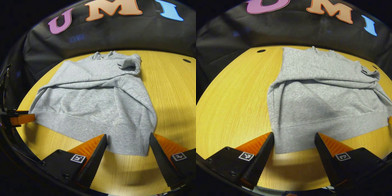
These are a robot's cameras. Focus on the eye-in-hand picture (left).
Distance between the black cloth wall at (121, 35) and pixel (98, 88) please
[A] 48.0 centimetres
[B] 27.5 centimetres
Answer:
A
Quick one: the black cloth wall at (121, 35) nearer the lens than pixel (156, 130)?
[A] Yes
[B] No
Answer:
B
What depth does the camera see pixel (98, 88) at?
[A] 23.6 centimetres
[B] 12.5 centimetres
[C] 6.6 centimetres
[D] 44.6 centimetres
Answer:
A
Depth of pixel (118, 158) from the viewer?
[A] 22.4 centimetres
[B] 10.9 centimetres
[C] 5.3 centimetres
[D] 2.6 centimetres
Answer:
B
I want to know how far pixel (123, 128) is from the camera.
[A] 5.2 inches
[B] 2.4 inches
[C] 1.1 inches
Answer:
A
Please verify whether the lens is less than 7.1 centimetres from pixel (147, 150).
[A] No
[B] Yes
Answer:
A
